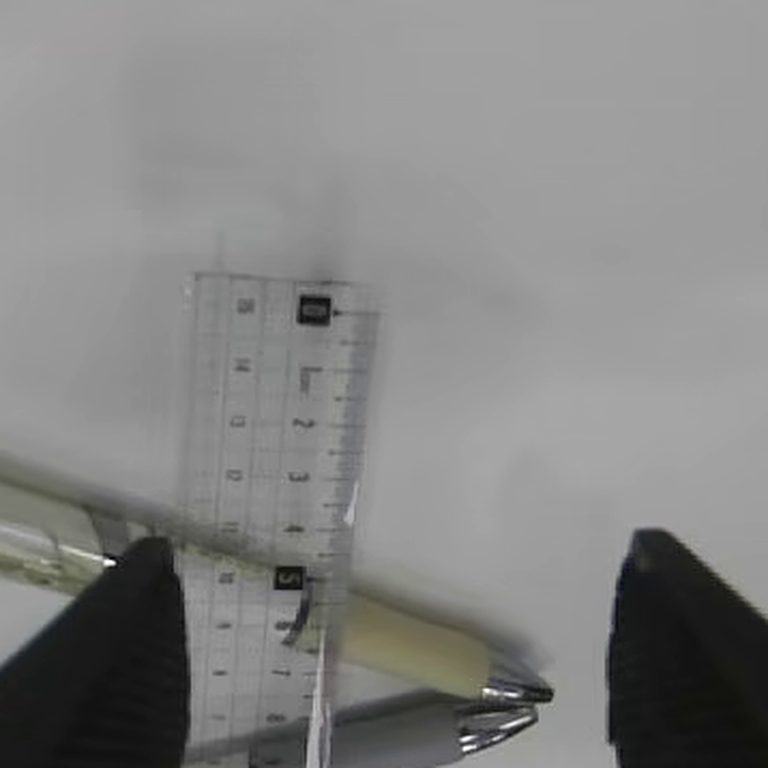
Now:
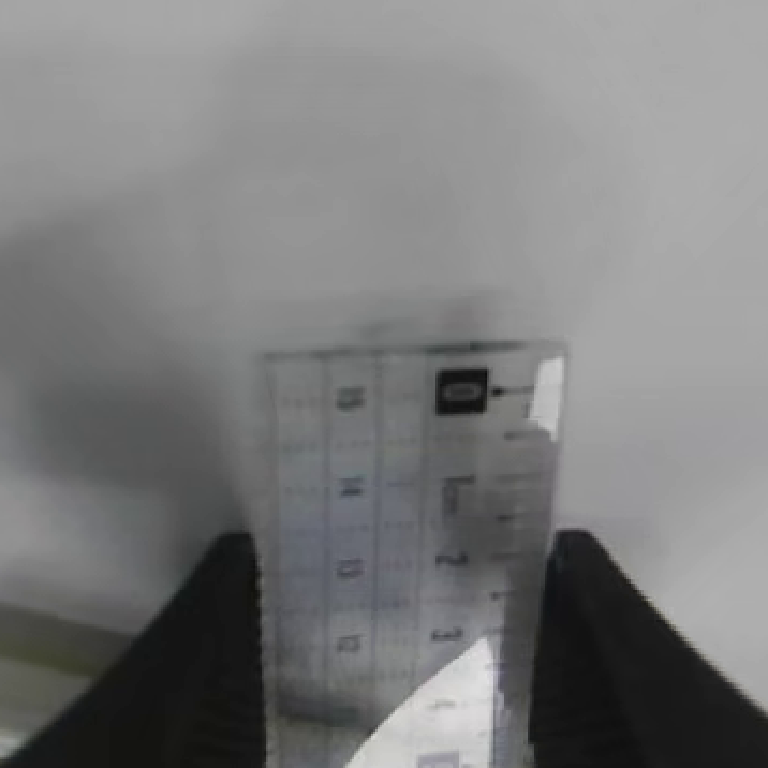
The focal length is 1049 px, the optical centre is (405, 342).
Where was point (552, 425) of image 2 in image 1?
[369, 339]
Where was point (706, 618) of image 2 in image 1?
[494, 492]
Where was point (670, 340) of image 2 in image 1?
[441, 283]
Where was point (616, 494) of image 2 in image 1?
[418, 392]
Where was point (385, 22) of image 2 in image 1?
[241, 78]
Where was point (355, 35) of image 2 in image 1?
[224, 85]
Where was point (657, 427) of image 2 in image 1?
[441, 345]
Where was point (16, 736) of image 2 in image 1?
[14, 538]
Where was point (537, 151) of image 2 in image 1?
[340, 156]
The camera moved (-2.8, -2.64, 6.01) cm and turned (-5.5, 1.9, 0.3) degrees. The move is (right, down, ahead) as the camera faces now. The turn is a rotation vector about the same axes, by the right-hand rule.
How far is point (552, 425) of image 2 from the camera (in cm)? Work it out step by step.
Same point in image 1: (369, 339)
Lens distortion: small
With the camera's turn undone = (369, 339) rotated by (5.5, -1.9, -0.3) degrees = (334, 238)
Shift in x = 334 − 552 = -218 px
Pixels from centre = 334 − 405 = -71 px
Depth = (focal length × move right − pixels from centre × move ahead) / shift = (1049 × (-2.8) − (-71) × 6.01) / (-218) = (-2937.2 − (-426.71)) / (-218) = -2510.49 / (-218) = 11.5 cm
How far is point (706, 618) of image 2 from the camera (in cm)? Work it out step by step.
Same point in image 1: (494, 492)
Lens distortion: small
With the camera's turn undone = (494, 492) rotated by (5.5, -1.9, -0.3) degrees = (459, 390)
Shift in x = 459 − 706 = -247 px
Pixels from centre = 459 − 405 = 54 px
Depth = (focal length × move right − pixels from centre × move ahead) / shift = (1049 × (-2.8) − 54 × 6.01) / (-247) = (-2937.2 − 324.54) / (-247) = -3261.74 / (-247) = 13.2 cm
